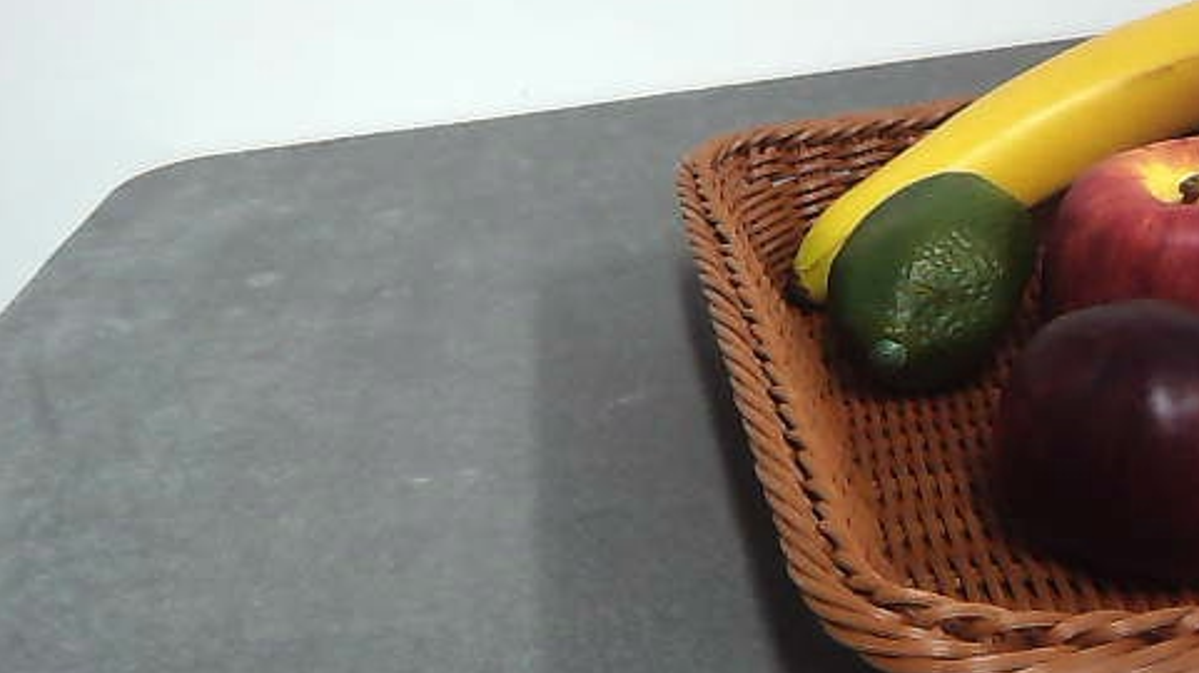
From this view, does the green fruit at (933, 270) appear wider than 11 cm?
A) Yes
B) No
B
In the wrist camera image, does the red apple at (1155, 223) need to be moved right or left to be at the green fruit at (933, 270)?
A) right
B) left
B
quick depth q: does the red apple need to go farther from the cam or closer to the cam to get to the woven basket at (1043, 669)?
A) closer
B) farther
A
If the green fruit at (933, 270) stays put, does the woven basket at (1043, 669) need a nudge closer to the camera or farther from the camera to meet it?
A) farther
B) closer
A
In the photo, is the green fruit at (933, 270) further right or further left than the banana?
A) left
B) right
A
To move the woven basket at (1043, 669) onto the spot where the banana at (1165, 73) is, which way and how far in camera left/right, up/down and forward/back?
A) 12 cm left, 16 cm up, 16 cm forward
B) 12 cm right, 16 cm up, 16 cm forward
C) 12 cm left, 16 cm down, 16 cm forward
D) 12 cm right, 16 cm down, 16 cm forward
B
